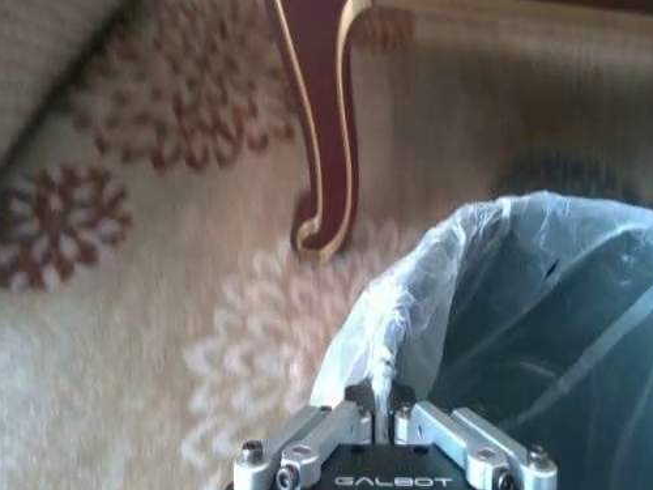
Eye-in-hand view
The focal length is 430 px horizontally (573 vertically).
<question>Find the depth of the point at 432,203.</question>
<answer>Around 80.5 cm.</answer>
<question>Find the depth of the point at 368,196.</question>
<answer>Around 81.3 cm.</answer>
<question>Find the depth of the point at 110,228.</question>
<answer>Around 74.4 cm.</answer>
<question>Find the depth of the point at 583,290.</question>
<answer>Around 25.8 cm.</answer>
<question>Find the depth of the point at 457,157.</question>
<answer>Around 86.8 cm.</answer>
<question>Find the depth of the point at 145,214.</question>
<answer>Around 76.3 cm.</answer>
